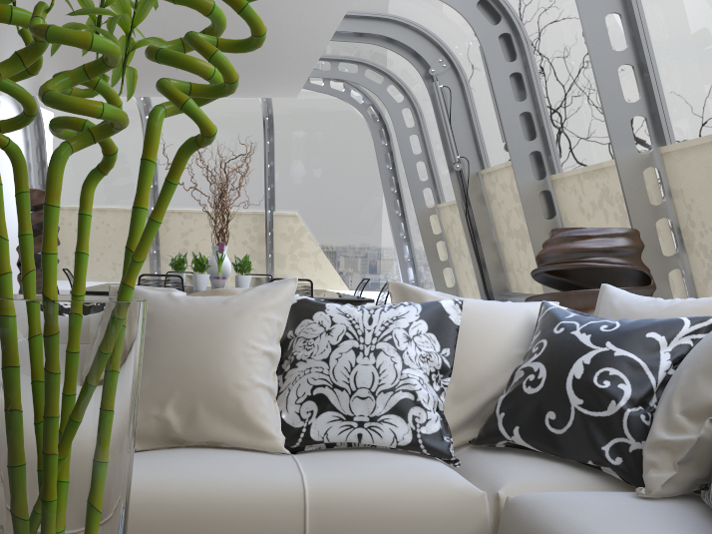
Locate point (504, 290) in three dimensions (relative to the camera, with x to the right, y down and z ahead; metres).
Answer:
(1.33, 0.21, 8.04)

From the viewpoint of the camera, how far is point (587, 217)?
6119 millimetres

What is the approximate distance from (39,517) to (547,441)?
1.67 meters

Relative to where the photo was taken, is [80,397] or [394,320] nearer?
[80,397]

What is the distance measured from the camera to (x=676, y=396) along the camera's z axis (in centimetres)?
213

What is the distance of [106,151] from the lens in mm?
1213

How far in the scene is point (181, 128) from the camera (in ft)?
36.9

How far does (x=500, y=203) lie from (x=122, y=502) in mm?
6820

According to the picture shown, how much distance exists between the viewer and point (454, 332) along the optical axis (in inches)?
107

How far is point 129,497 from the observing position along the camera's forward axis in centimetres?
112

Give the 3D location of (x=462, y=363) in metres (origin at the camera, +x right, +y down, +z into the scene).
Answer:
(0.32, 0.29, 2.71)

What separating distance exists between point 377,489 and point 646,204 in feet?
11.2

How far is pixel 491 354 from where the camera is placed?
108 inches

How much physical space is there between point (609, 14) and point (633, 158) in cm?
92

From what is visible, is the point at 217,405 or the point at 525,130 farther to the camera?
the point at 525,130

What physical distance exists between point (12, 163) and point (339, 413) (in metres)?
1.46

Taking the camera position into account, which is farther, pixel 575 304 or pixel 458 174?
pixel 458 174

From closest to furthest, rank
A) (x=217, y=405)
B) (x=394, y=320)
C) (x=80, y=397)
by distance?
(x=80, y=397) < (x=217, y=405) < (x=394, y=320)

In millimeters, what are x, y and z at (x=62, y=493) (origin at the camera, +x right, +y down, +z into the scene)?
(-348, 269, 1035)

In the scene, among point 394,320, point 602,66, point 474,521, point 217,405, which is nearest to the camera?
point 474,521

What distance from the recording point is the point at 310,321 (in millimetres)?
2651

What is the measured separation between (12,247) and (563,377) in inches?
385

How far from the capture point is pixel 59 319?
3.36 feet
